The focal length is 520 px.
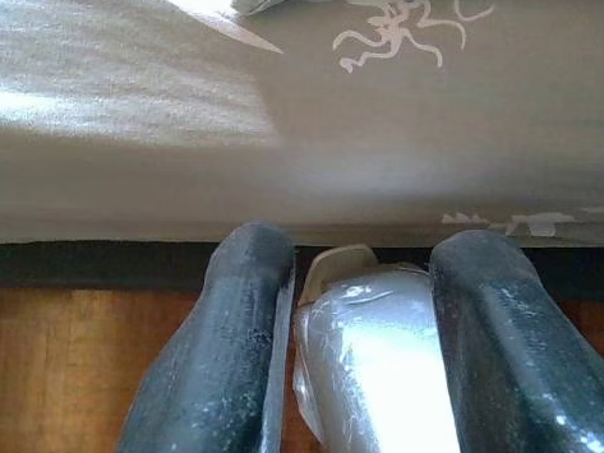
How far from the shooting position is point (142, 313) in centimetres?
61.6

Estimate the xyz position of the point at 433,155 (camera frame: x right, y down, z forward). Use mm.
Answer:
(48, -26, 187)

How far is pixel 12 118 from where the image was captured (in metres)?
0.19

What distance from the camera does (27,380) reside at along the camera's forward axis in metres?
0.62

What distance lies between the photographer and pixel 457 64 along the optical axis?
17.0cm

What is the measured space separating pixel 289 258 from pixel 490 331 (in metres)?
0.04

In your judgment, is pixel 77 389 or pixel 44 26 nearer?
pixel 44 26

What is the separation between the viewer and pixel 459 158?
0.19m

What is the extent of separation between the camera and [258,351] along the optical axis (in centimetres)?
6.3

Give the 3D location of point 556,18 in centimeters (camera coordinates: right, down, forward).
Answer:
(8.1, -6.6, 16.0)

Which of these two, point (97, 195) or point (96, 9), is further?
point (97, 195)

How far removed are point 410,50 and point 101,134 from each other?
11.4 cm

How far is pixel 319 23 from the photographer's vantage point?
169 millimetres

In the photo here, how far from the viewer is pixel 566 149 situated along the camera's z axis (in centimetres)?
18.2

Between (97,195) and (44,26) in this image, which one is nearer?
(44,26)

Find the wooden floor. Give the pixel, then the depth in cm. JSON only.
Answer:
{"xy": [30, 393], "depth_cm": 62.1}

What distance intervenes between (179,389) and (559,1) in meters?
0.17

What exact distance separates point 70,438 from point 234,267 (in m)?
0.64
